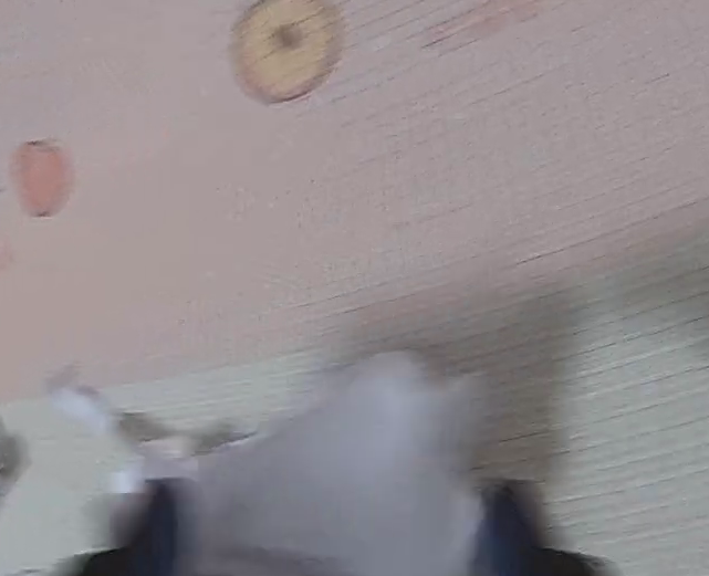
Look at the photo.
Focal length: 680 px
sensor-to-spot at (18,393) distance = 43.8 cm
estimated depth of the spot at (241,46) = 36.4 cm
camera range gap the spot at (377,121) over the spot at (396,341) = 5.0 cm
